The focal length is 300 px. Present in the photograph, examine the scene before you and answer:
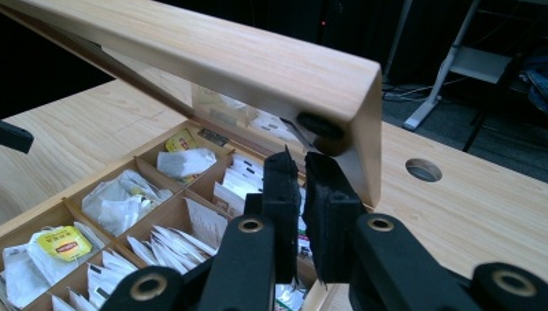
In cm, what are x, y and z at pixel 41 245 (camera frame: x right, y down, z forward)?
(-17.2, 6.7, 21.9)

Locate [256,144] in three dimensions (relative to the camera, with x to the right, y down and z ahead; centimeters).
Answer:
(-1.7, -1.1, 30.0)

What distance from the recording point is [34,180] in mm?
359

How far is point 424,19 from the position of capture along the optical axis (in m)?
1.916

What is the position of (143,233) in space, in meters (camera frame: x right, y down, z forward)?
(-0.104, 0.062, 0.236)

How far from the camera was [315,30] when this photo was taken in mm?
1869

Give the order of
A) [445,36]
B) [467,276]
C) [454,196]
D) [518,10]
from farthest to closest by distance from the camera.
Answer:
[445,36], [518,10], [454,196], [467,276]

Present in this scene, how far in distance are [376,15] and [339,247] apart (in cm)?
220.9

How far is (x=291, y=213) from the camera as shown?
0.242ft

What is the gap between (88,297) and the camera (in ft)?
0.668

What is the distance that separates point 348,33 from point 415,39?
455 millimetres

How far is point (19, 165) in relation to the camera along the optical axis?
0.377m

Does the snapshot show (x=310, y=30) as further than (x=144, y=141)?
Yes

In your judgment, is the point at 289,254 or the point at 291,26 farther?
the point at 291,26

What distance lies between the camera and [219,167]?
0.967 ft

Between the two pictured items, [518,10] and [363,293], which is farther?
[518,10]

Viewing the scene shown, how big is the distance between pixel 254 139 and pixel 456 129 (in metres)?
1.829

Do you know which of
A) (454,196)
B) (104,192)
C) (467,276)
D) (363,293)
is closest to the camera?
(363,293)

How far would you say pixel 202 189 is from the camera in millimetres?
278

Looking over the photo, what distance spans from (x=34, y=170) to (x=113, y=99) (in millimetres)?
185

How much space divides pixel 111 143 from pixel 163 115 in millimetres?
93

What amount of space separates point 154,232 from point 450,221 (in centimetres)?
32.6

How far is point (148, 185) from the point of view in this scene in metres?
0.272
